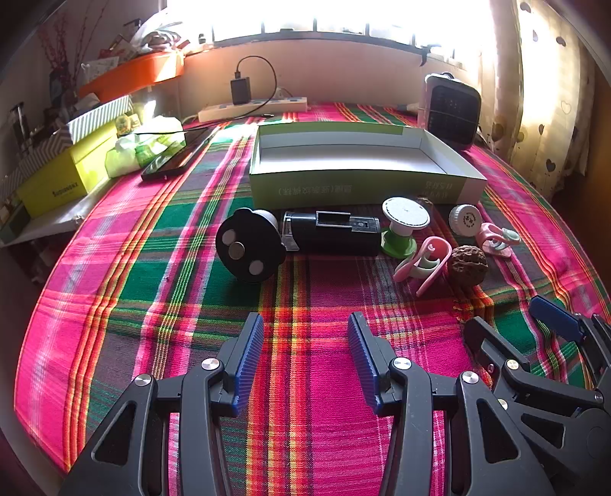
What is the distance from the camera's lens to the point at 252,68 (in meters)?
0.461

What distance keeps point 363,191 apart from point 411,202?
47mm

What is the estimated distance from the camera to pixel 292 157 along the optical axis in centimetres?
26.4

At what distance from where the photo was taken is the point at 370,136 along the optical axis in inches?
11.20

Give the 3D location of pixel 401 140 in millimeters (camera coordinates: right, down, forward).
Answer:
(140, -173, 290)

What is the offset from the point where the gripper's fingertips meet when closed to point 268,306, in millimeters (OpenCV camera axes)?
(-21, -7, 5)

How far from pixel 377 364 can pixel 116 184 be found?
39.9 centimetres

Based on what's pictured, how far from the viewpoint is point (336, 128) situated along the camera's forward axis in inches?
10.79

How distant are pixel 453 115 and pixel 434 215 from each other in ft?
0.850

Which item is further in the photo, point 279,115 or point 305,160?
point 279,115

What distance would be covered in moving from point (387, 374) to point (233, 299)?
100 mm

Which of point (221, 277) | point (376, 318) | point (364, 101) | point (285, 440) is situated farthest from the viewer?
point (364, 101)

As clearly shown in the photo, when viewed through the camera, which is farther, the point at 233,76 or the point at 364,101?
the point at 364,101

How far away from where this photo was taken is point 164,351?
0.112m

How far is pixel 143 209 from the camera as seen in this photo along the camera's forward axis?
20.9cm

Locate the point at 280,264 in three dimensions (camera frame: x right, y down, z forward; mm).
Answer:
(-15, 3, 142)

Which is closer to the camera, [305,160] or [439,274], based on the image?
[439,274]

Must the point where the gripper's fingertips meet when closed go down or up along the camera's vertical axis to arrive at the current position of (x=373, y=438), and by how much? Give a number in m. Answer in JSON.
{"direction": "down", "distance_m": 0.049}

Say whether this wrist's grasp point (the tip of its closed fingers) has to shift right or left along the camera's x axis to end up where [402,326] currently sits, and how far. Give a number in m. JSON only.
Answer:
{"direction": "right", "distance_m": 0.056}

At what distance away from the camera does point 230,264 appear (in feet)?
0.469

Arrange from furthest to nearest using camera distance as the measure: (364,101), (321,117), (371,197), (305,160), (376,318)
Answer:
1. (364,101)
2. (321,117)
3. (305,160)
4. (371,197)
5. (376,318)

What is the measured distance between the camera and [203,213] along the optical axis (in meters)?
0.197

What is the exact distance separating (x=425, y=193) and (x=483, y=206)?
0.098 metres

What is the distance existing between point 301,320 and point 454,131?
0.409 meters

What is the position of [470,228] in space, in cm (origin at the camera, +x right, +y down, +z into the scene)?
(13.8, -2.6, 16.0)

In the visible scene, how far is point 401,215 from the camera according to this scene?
0.142 metres

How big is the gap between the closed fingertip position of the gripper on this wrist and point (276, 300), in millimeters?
21
